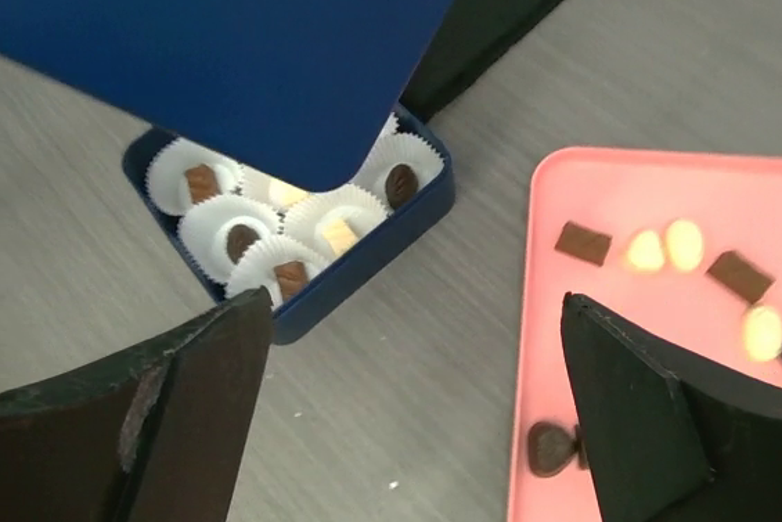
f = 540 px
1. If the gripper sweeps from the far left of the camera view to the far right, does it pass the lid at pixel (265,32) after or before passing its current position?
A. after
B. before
B. before
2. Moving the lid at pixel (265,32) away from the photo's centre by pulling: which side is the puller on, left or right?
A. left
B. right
A. left
